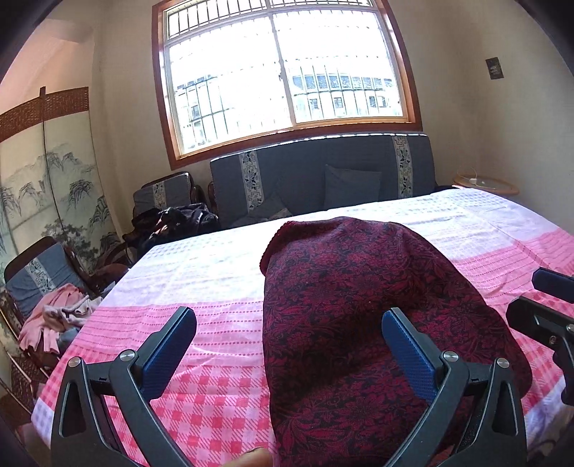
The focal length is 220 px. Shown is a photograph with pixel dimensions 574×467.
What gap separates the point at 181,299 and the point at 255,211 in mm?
1048

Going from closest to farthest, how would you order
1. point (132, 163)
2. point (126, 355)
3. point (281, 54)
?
1. point (126, 355)
2. point (281, 54)
3. point (132, 163)

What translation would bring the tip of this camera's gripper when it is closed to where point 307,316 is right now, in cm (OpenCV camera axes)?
(1.5, 2.1, 3.2)

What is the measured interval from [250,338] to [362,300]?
0.538 feet

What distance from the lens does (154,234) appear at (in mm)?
1004

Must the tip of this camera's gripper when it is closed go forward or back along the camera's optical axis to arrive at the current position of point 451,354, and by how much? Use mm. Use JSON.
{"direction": "back", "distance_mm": 72}

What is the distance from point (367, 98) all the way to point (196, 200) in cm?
154.8

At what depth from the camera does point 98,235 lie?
1.314 m

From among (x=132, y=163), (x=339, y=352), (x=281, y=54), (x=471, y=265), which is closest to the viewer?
(x=339, y=352)

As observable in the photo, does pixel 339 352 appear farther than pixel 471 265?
No

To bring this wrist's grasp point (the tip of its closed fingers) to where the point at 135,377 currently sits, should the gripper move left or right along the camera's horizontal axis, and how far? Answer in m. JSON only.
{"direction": "left", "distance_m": 0.052}

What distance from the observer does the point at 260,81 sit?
1375 millimetres

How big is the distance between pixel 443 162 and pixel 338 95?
0.989 m

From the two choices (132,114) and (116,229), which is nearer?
(132,114)

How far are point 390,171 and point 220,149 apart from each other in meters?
1.168

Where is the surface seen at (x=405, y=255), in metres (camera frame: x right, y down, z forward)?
(0.112, 0.012, 0.188)

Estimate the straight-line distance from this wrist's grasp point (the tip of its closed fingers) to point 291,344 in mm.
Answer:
44

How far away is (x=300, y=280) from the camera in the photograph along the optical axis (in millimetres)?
194

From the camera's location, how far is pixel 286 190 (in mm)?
1337

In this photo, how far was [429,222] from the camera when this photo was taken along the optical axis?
18.06 inches

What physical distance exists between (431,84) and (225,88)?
1.669 meters

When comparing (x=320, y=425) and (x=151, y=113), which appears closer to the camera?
(x=320, y=425)

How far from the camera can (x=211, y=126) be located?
1.556 m

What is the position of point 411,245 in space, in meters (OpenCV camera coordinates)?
(0.123, 0.002, 0.196)

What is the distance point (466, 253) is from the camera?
31.3 cm

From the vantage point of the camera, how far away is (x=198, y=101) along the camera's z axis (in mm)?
1452

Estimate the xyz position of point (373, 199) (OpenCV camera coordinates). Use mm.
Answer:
(504, -257, 1219)
